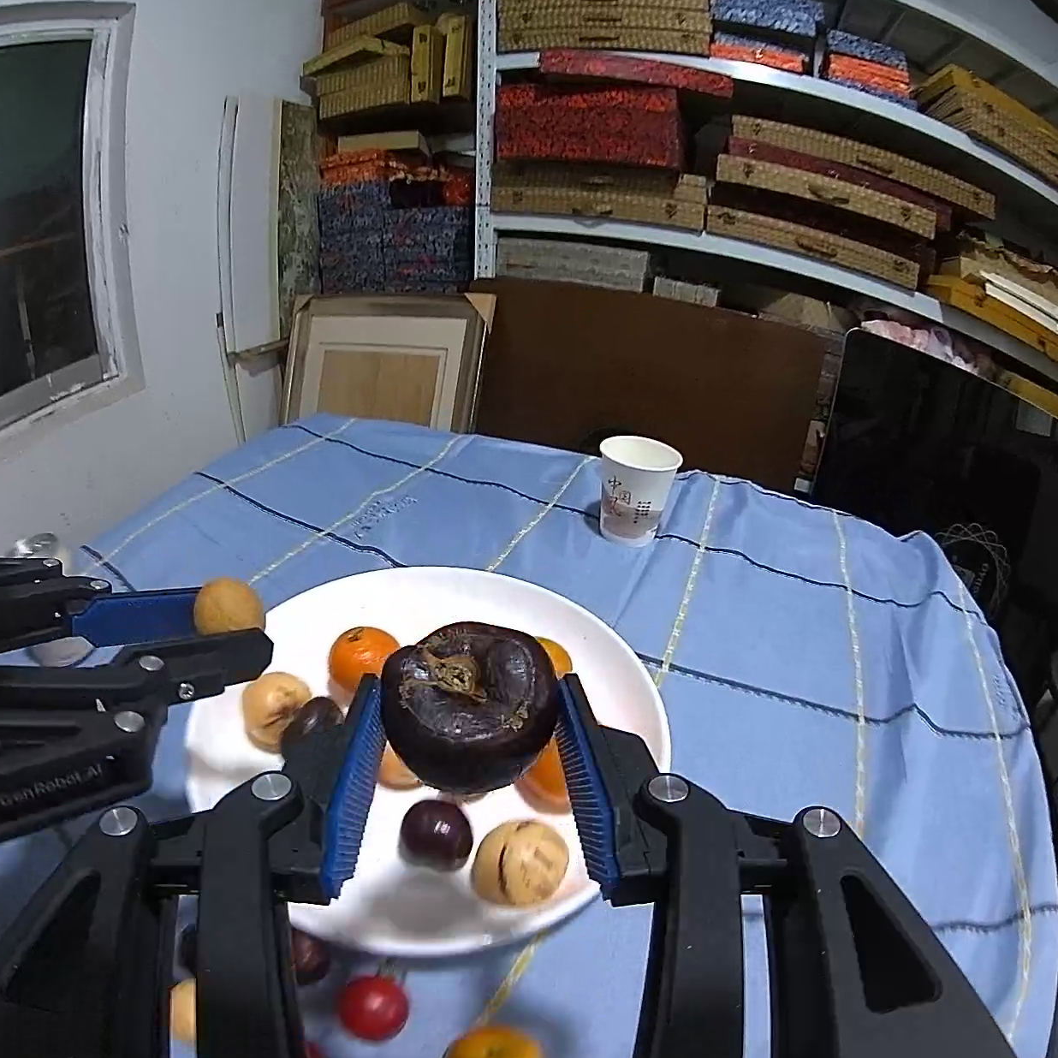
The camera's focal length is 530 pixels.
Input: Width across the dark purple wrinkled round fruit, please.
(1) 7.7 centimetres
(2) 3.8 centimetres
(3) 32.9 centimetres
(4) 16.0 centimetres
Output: (2)
